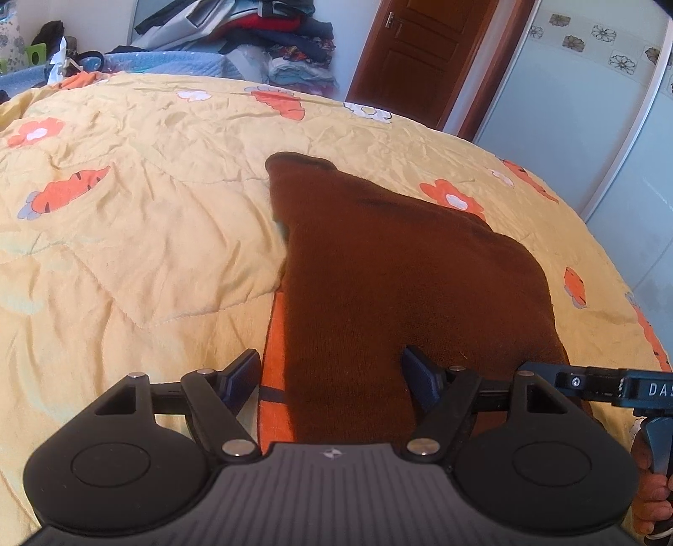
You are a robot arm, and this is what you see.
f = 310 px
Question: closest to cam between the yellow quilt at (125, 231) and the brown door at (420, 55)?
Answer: the yellow quilt

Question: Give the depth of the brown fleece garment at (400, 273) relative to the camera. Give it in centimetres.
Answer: about 17.8 cm

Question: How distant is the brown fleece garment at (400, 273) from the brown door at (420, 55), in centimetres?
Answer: about 252.2 cm

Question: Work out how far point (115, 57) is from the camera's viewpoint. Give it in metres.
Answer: about 0.570 m

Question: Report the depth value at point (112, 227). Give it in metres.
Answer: about 0.184 m

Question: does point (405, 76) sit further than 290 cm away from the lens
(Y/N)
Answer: N

